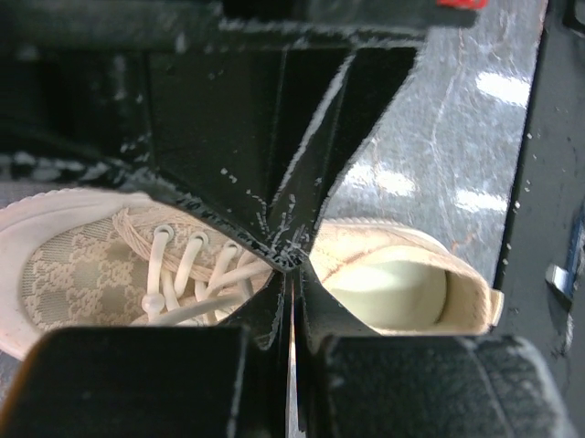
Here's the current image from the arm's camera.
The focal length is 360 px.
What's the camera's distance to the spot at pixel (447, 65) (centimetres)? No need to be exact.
25 centimetres.
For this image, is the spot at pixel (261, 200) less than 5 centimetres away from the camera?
no
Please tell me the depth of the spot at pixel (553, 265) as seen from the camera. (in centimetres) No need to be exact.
It's roughly 28 centimetres from the lens.
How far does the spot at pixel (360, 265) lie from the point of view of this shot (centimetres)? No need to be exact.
Somewhere near 17 centimetres.
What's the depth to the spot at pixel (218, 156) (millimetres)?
That's 72 millimetres.
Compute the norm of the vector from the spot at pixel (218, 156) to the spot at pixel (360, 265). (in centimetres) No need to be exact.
Just about 11 centimetres.
